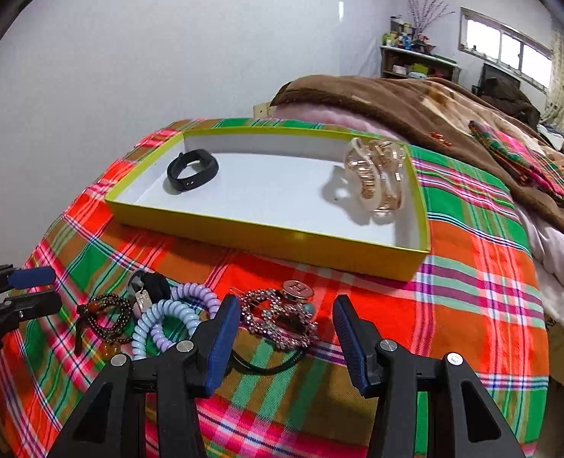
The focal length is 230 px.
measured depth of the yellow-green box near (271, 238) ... 0.148 m
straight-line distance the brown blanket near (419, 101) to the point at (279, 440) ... 0.690 m
